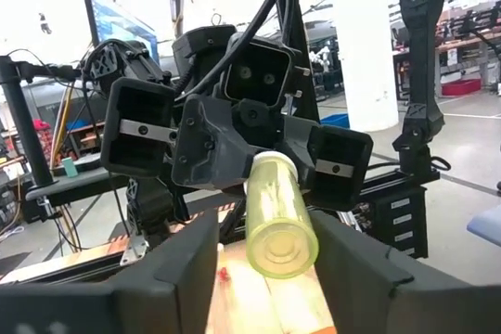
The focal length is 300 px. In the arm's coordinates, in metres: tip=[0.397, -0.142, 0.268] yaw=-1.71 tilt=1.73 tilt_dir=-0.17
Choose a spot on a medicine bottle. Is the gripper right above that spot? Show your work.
Medicine bottle: at (280, 223)
Going straight down, the gripper lands at: (265, 222)
Gap right in the picture ~ 0.005 m
Gap up in the picture ~ -0.019 m
Picture right, in the arm's axes = (cos(yaw), sin(yaw)) = (cos(-1.71), sin(-1.71)) = (-0.139, -0.990)
Picture up, in the arm's axes = (-sin(yaw), cos(yaw)) = (0.990, -0.139)
Move = gap right * picture right + gap up * picture up = 0.005 * (-0.139, -0.990) + (-0.019) * (0.990, -0.139) = (-0.020, -0.002) m
New position = tip + move = (0.397, -0.142) + (-0.020, -0.002) = (0.377, -0.144) m
Length of the move = sqrt((-0.020)**2 + (-0.002)**2) = 0.02010 m
Lined up (within 0.02 m)? 0.02010 >= 0.02, so no
